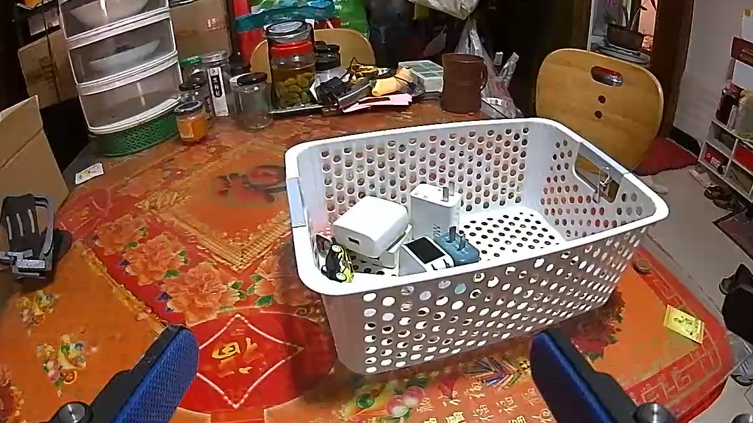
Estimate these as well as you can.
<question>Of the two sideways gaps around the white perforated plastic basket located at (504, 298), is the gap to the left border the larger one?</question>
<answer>Yes</answer>
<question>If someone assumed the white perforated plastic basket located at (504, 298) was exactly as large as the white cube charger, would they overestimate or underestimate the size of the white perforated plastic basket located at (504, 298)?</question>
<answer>Underestimate</answer>
